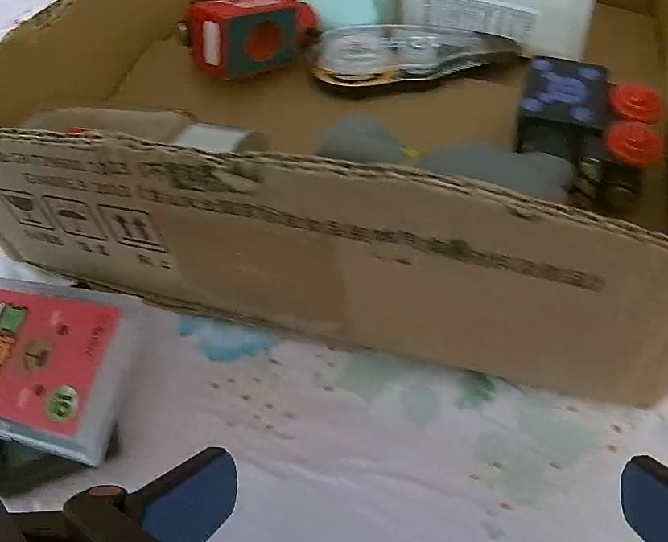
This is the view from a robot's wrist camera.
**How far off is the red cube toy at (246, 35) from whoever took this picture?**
Roughly 22.3 centimeters from the viewpoint.

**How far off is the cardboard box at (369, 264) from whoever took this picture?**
Roughly 14.6 centimeters from the viewpoint.

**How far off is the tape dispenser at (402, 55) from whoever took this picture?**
Roughly 23.4 centimeters from the viewpoint.

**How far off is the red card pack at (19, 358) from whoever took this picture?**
Roughly 17.8 centimeters from the viewpoint.

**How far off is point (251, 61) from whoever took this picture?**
Roughly 23.1 centimeters from the viewpoint.

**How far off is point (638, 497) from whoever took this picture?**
Roughly 10.9 centimeters from the viewpoint.

